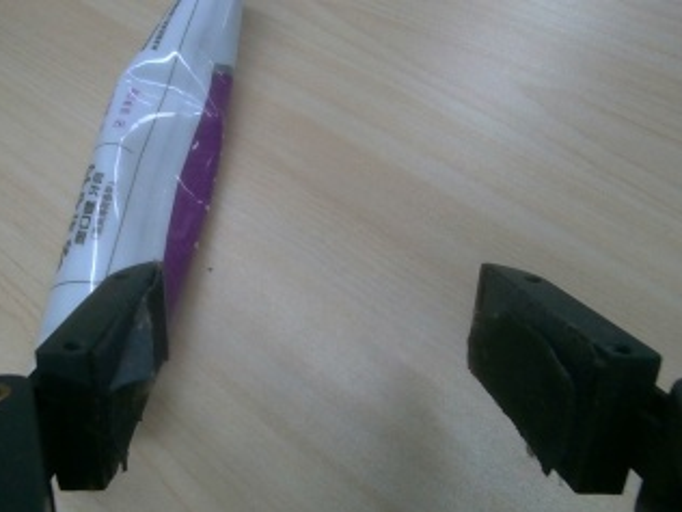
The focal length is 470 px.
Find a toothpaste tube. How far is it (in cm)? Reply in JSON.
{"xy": [149, 173], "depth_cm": 13.7}
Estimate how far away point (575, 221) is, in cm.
15.6
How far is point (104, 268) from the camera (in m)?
0.12
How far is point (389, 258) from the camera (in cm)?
15.0
